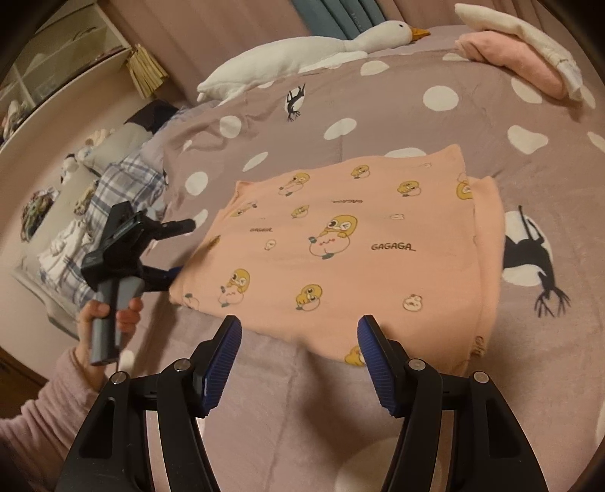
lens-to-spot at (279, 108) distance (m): 0.488
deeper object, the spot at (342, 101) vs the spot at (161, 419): spot at (342, 101)
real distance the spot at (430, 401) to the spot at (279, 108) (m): 0.610
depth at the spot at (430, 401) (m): 0.055
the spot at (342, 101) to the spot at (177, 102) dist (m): 1.569
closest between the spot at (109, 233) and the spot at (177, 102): spot at (109, 233)
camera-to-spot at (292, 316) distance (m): 0.179
